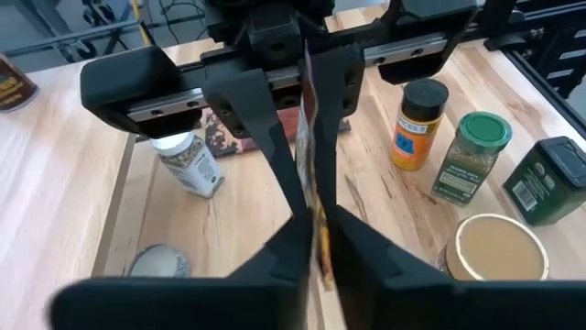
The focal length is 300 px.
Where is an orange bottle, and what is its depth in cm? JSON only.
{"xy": [426, 93], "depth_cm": 30.2}
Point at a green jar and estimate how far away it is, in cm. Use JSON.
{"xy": [482, 132], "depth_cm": 27.0}
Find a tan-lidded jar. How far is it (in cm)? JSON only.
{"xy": [493, 251], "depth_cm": 21.0}
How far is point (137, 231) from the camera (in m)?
0.385
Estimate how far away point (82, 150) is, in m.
0.273
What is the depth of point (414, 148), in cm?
34.5
